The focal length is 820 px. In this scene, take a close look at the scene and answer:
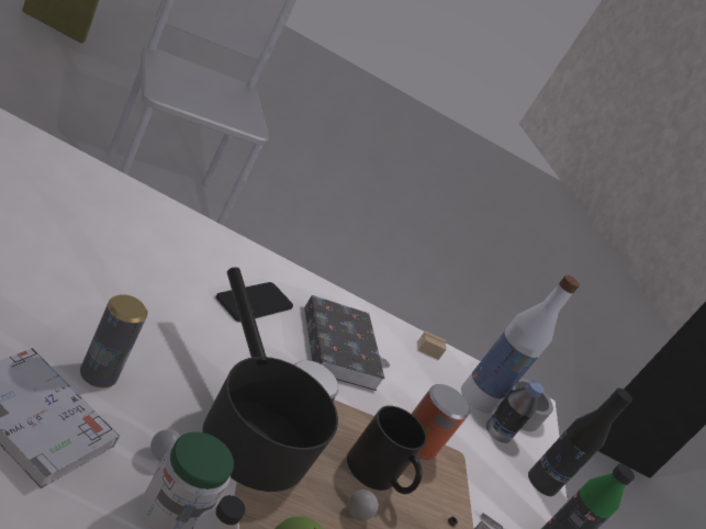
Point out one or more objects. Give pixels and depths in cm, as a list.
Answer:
- ball [362,505]: 113.0 cm
- pot [269,411]: 123.7 cm
- book [344,342]: 142.3 cm
- bottle [584,513]: 125.0 cm

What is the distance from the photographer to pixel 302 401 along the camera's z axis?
1217mm

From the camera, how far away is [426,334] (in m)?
1.58

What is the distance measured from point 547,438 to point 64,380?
91.3 centimetres

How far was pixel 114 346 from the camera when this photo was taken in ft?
3.51

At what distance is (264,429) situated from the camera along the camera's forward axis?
120.0cm

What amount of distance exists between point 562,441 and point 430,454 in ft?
0.77

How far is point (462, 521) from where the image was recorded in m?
1.26

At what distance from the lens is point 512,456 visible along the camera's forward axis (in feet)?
4.78

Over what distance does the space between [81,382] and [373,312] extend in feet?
2.14

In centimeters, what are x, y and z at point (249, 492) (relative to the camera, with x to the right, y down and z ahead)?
(-14.0, 30.9, 109.8)

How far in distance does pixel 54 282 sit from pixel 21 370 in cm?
22.3

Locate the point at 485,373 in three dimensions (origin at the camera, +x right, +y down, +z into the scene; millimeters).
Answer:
(242, 200, 1491)

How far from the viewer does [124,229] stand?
1428 millimetres

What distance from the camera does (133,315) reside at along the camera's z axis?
105.8 centimetres
